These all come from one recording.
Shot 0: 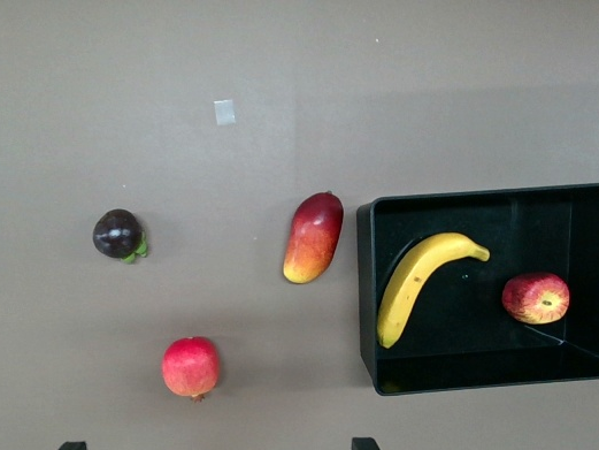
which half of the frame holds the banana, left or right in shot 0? right
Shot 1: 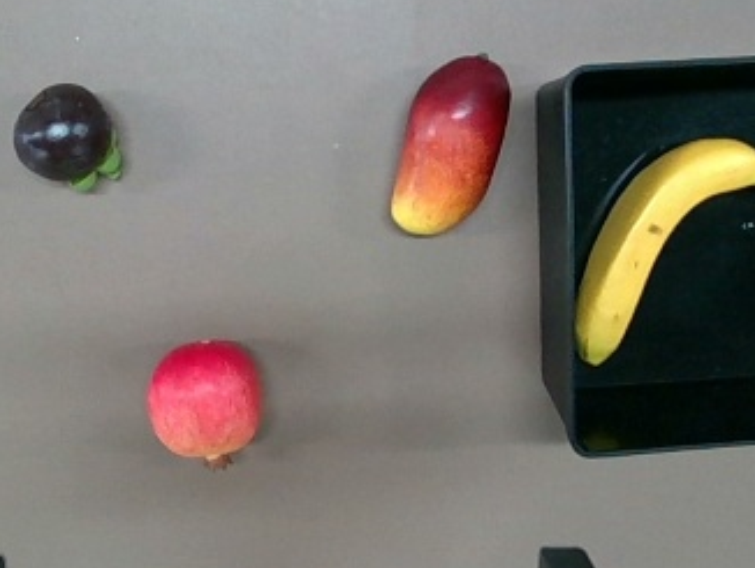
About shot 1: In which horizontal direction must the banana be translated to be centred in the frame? left
